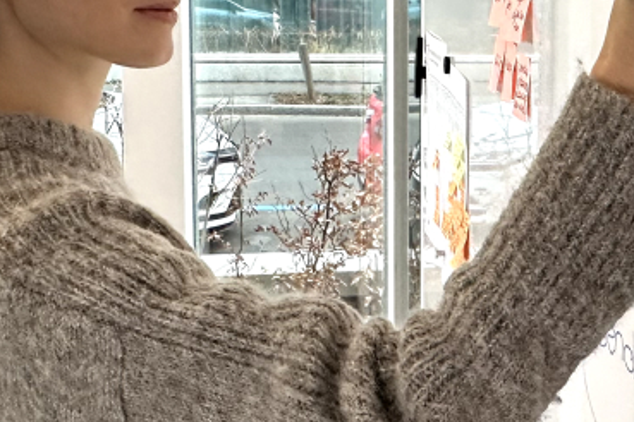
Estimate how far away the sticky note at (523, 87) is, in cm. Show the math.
Edges: (522, 53), (521, 120)
Real span ≈ 8.3 cm
Span in pixels = √((522 - 521)² + (120 - 53)²) = 67 px
Focal length ≈ 980 px
Distance = focal length × real span / span in pixels = 980 × 8.3 / 67 = 121.4 cm
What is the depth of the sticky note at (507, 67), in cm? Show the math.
Edges: (511, 41), (506, 101)
Real span ≈ 7.7 cm
Span in pixels = √((511 - 506)² + (101 - 41)²) = 60 px
Distance = focal length × real span / span in pixels = 980 × 7.7 / 60 = 125.8 cm
